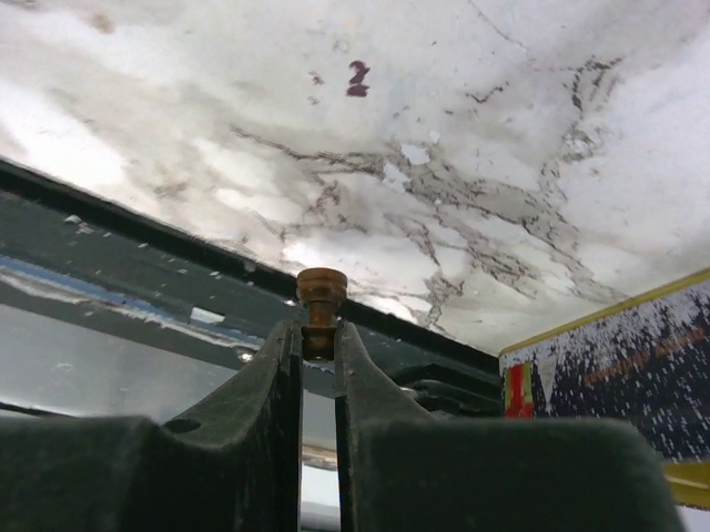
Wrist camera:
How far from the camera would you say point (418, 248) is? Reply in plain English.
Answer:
Measured from the camera, point (418, 248) is 6.4 inches away.
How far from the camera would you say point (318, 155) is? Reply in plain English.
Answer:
Measured from the camera, point (318, 155) is 4.9 inches away.
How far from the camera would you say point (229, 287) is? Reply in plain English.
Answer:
Measured from the camera, point (229, 287) is 8.3 inches away.
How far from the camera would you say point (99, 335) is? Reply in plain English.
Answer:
Measured from the camera, point (99, 335) is 11.1 inches away.
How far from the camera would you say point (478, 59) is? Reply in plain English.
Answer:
Measured from the camera, point (478, 59) is 3.7 inches away.
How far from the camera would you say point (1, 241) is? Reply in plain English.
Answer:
Measured from the camera, point (1, 241) is 7.6 inches away.
